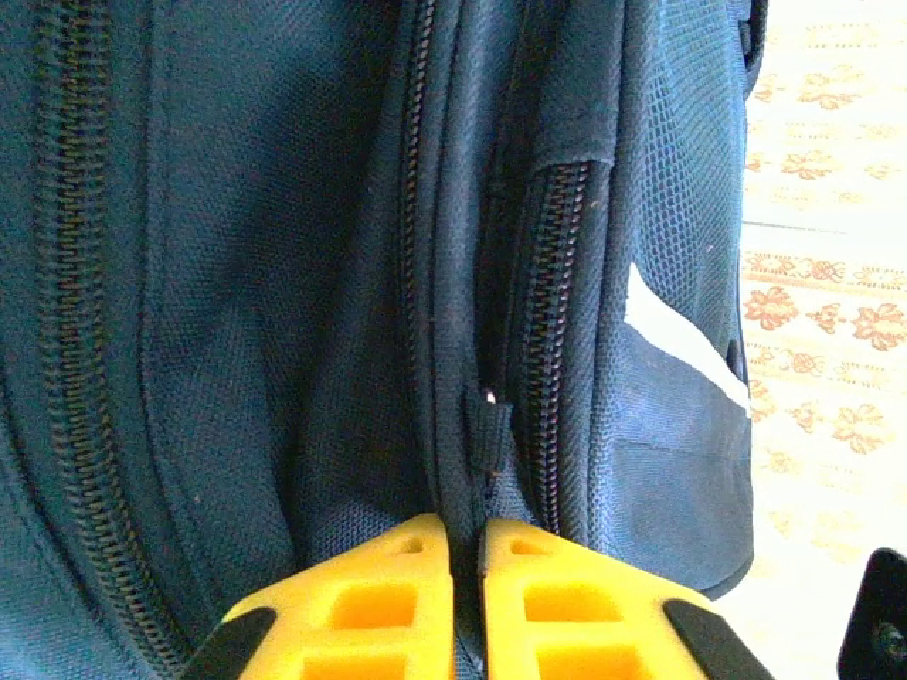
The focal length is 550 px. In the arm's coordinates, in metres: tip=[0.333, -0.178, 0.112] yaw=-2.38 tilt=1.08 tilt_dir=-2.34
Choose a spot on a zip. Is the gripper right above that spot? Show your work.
Zip: at (556, 233)
Spot straight below the gripper: (390, 513)
Gap right in the picture ≈ 0.014 m
Gap up in the picture ≈ 0.051 m
Picture right, in the arm's axes = (cos(yaw), sin(yaw)) = (cos(-2.38), sin(-2.38)) = (-0.724, -0.690)
Picture up, in the arm's axes = (-sin(yaw), cos(yaw)) = (0.690, -0.724)
Move = gap right × picture right + gap up × picture up = 0.014 × (-0.724, -0.690) + 0.051 × (0.690, -0.724) = (0.025, -0.047) m
New position = tip + move = (0.333, -0.178) + (0.025, -0.047) = (0.358, -0.225) m
Distance to move = √(0.025² + (-0.047)²) = 0.053 m
Lined up (within 0.02 m)? 0.053 ≥ 0.02, so no
